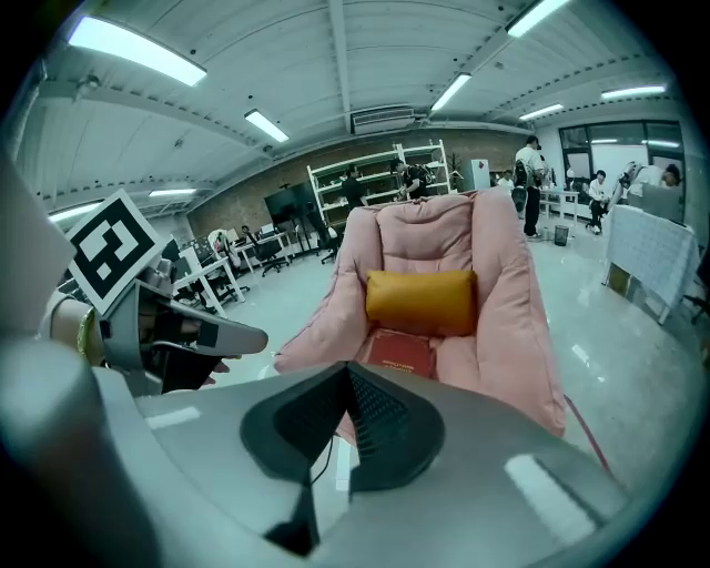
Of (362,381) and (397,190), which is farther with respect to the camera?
(397,190)

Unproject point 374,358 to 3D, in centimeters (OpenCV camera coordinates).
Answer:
(6.1, 21.5, 43.3)

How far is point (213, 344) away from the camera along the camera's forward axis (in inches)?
3.99

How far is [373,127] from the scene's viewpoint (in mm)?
2956

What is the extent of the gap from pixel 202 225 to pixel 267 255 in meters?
3.347

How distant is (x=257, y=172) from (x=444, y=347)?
17.163ft

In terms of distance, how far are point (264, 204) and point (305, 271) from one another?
257.2 cm

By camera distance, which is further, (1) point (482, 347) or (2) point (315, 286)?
(2) point (315, 286)

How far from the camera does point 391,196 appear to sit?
3.595 m

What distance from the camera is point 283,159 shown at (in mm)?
3537

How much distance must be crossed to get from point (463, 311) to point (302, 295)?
2.036m

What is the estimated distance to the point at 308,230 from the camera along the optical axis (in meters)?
3.903

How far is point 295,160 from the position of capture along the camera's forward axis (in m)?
3.603

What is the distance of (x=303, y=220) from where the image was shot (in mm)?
3801

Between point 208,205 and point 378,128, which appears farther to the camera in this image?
point 208,205

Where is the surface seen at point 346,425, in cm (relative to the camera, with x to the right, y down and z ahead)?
(-1.4, 34.9, 33.0)

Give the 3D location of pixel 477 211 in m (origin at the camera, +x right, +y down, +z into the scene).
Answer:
(0.439, -0.244, 0.482)

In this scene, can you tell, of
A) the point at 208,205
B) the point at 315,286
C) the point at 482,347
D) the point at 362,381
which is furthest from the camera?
the point at 208,205

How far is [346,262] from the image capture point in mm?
636

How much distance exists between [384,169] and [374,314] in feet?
13.518

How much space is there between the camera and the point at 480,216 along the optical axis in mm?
466

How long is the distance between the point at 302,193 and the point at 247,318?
293.8 centimetres

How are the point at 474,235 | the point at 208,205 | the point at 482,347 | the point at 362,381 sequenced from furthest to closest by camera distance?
the point at 208,205 > the point at 474,235 > the point at 482,347 > the point at 362,381
